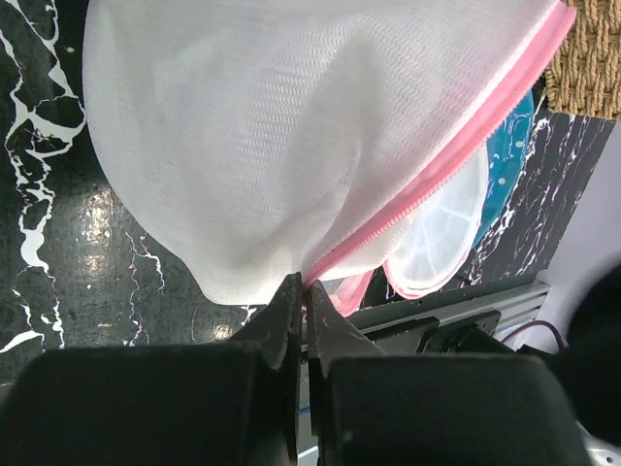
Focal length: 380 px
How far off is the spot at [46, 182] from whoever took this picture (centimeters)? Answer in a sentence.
The spot at [46, 182] lies at roughly 16.4cm from the camera.

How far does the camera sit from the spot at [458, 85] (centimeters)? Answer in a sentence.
The distance from the camera to the spot at [458, 85] is 8.3cm.

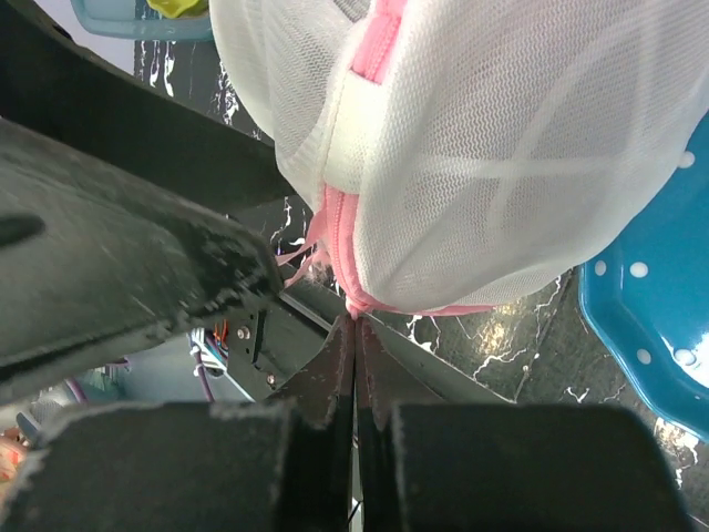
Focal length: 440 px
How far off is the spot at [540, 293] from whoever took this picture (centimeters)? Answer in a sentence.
The spot at [540, 293] lies at roughly 24.2cm from the camera.

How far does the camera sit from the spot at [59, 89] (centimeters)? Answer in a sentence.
The distance from the camera to the spot at [59, 89] is 12.0cm.

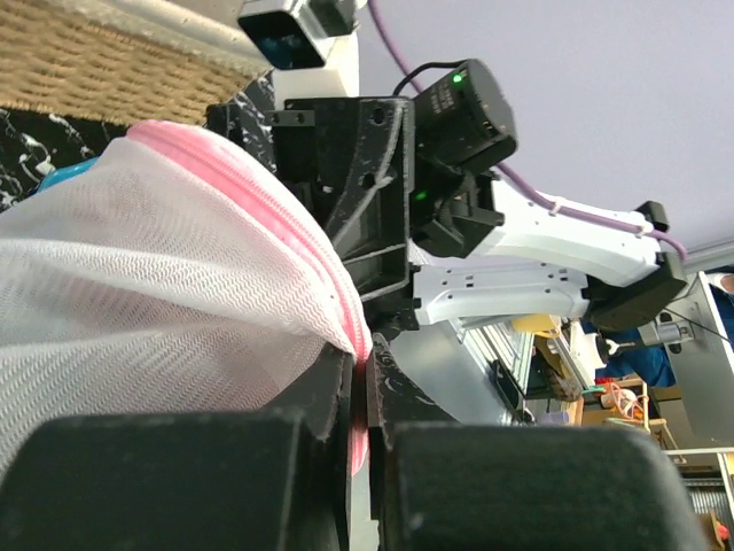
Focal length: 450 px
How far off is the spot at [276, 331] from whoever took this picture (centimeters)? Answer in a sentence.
The spot at [276, 331] lies at roughly 13.3cm from the camera.

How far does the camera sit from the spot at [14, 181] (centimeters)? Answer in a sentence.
The distance from the camera to the spot at [14, 181] is 38.6cm.

